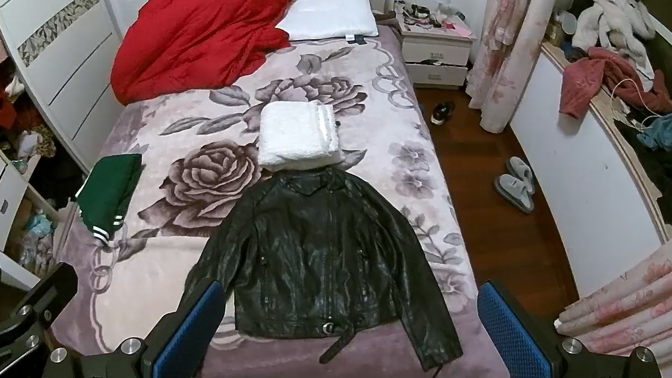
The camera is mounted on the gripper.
the depth move for the white pillow seen at x=332, y=15 to reach the black leather jacket seen at x=319, y=258, relative to the camera, is closer
The vertical direction in the picture that takes the white pillow seen at x=332, y=15 to the black leather jacket seen at x=319, y=258 is down.
